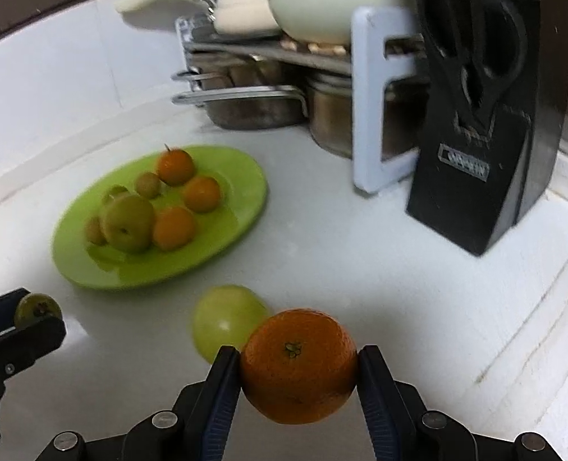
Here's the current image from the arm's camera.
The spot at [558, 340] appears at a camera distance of 17.5 cm.
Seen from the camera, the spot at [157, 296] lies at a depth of 24.9 cm.
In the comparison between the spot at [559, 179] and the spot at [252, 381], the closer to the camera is the spot at [252, 381].
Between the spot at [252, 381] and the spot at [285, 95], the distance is 35.2 cm.
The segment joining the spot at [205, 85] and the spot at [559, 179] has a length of 46.2 cm.
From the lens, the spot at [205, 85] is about 44.3 cm away.
